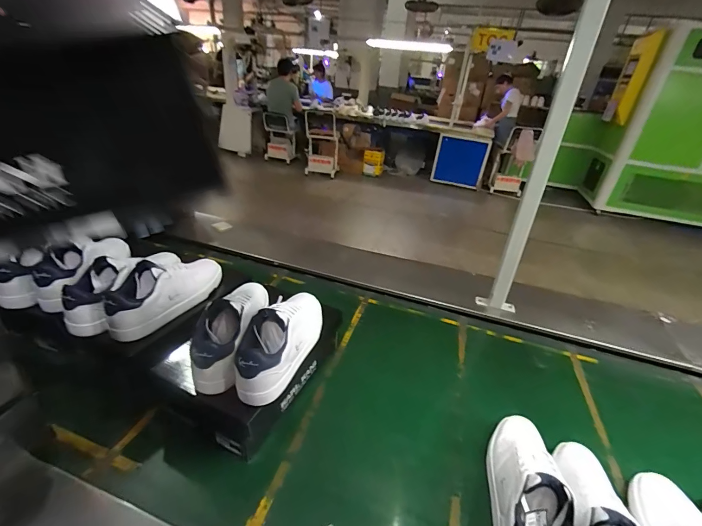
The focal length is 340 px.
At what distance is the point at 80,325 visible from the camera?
0.66 meters

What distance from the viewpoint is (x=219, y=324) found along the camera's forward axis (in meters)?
0.64

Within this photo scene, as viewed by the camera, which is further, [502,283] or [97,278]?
[502,283]

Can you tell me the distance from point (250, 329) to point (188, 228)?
33.41 inches

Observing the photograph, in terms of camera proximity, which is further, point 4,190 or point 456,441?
point 456,441

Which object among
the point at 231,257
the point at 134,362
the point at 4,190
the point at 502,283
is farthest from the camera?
the point at 231,257

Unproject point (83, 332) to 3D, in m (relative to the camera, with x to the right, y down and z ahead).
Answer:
(-0.529, 0.138, 0.669)

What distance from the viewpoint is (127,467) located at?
0.59 m

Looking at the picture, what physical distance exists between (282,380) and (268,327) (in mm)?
96

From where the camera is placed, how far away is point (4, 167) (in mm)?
208

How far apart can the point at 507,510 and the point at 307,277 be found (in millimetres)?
799

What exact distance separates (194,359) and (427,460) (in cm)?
47.0

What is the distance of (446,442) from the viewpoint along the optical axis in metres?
0.68

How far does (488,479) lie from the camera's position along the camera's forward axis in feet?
1.96

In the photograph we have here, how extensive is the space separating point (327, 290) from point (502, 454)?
656 mm

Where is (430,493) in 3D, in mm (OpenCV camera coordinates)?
(141, 407, 595)

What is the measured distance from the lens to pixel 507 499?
534 mm

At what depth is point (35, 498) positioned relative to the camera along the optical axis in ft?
1.69

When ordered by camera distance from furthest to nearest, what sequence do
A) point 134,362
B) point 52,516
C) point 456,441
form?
point 134,362 > point 456,441 > point 52,516

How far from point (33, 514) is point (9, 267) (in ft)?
1.50

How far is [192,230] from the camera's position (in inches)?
50.83

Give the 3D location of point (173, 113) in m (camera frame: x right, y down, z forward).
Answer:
(-0.140, -0.118, 0.268)
